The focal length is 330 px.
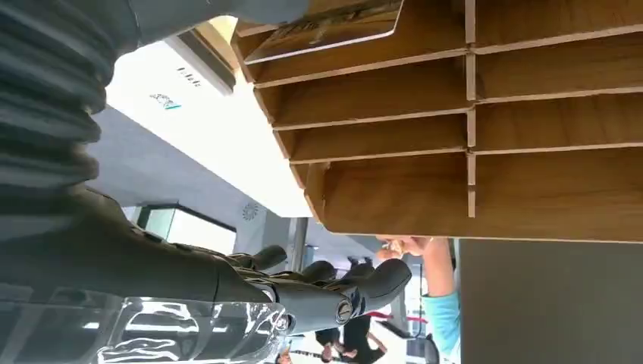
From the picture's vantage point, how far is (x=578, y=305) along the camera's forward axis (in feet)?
0.799

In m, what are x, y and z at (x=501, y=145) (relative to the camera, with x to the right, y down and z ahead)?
(0.088, -0.019, 0.159)

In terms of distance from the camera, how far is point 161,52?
0.244 metres

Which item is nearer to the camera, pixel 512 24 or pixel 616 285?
pixel 512 24

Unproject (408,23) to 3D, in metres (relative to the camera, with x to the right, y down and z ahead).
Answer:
(0.041, -0.076, 0.154)

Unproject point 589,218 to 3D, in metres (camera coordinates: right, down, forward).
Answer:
(0.146, 0.019, 0.177)

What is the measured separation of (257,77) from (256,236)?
1396 millimetres

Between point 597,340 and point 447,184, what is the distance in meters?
0.155

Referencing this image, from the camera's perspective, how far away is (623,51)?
13.4cm

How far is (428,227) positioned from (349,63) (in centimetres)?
11.2

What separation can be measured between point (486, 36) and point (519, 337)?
221mm

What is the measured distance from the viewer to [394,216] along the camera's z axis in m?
0.216

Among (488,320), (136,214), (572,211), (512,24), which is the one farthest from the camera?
(136,214)

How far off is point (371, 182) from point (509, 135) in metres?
0.096

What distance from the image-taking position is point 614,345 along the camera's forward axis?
0.221 m

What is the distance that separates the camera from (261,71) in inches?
6.71

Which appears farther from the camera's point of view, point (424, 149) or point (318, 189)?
point (318, 189)

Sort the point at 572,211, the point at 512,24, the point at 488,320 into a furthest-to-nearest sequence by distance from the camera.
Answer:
the point at 488,320, the point at 572,211, the point at 512,24

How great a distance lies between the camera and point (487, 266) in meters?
0.282

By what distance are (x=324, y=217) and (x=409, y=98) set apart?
105 millimetres

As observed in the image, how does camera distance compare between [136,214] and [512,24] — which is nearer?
[512,24]

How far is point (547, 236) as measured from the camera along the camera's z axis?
0.180m

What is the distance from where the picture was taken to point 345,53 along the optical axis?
157mm
